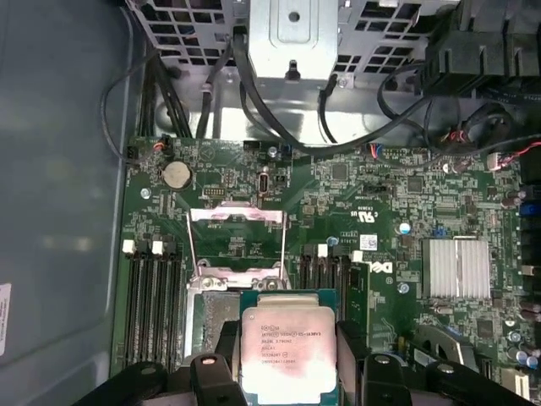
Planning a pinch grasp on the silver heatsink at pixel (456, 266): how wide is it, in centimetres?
4.7 centimetres
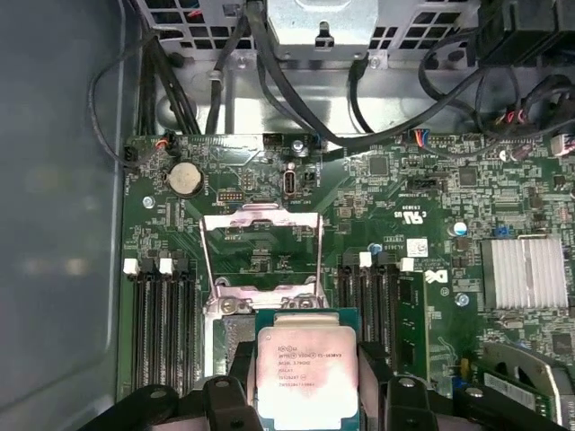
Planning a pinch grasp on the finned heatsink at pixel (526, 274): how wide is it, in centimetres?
4.6 centimetres
